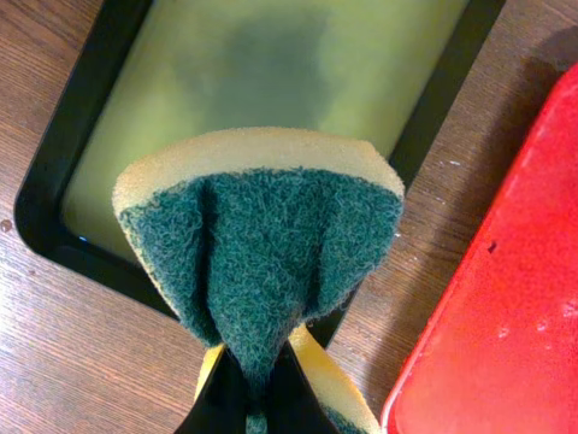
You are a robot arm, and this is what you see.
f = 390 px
What is the depth value of pixel (81,212)? 0.234 m.
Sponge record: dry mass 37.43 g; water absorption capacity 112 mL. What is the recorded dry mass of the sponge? The recorded dry mass of the sponge is 37.43 g.
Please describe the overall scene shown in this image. A dark gripper is pinching a sponge with a green scouring side and a yellowish edge above a brown wood-grain surface. Behind the sponge lies a dark-rimmed, tray-like object with a greenish interior. Part of a bright red object is visible at the right side.
What's the camera's distance to the yellow-and-green sponge at pixel (260,229)? 0.067 m.
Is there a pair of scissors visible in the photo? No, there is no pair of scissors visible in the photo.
Between pixel (513,122) and pixel (198,233), what's closest to the camera? Pixel (198,233).
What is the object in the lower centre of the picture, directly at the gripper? A green and yellow scouring sponge.
how far between the yellow-and-green sponge at pixel (260,229) and pixel (15,340) 0.261 m.
